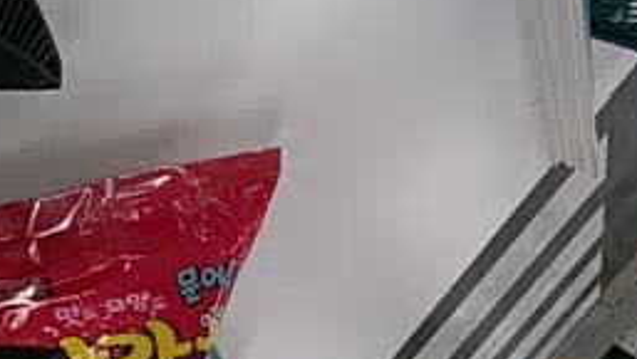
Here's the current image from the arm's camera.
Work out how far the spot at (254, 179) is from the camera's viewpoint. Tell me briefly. Looks like 25.0 centimetres.
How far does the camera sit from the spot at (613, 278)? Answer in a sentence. The depth is 590.8 centimetres.
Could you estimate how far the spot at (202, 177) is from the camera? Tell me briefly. Somewhere near 23.6 centimetres.
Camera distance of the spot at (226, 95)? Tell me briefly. Looks like 27.9 centimetres.
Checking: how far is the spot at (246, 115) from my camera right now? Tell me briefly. Approximately 29.4 centimetres.
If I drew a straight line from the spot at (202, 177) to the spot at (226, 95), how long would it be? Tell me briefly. About 6.0 centimetres, straight-line.
